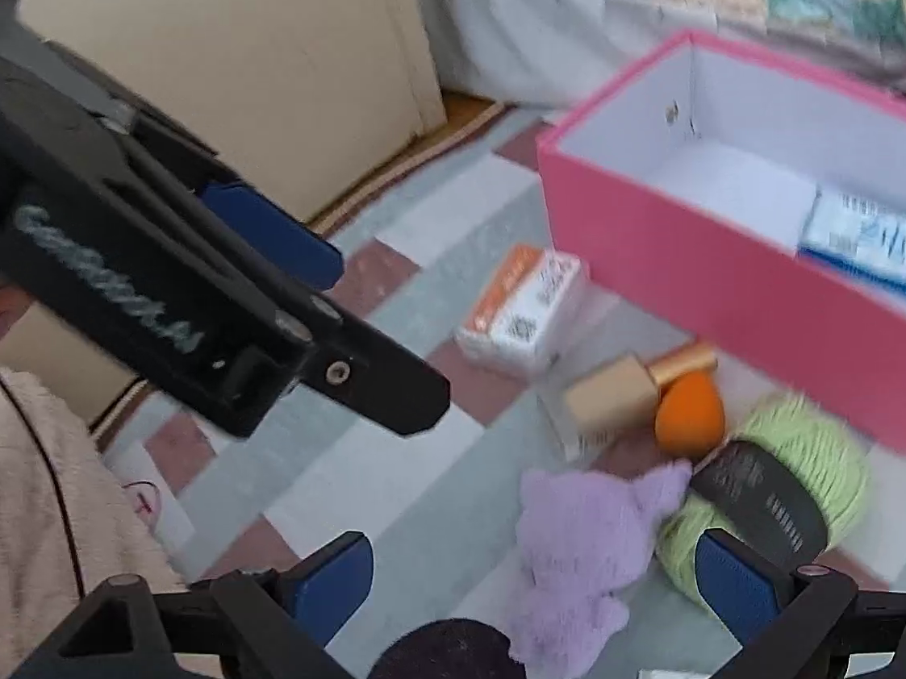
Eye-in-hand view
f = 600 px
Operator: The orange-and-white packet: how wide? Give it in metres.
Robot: The orange-and-white packet: about 0.059 m.
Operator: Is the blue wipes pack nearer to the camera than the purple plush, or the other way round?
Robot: That would be the purple plush.
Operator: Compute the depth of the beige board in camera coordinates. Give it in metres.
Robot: Somewhere near 0.330 m.
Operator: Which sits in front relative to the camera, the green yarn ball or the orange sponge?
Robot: The green yarn ball, I think.
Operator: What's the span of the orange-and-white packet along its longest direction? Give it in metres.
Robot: I'd say 0.090 m.
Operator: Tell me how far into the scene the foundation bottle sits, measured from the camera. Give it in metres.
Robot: The camera is 0.332 m from the foundation bottle.
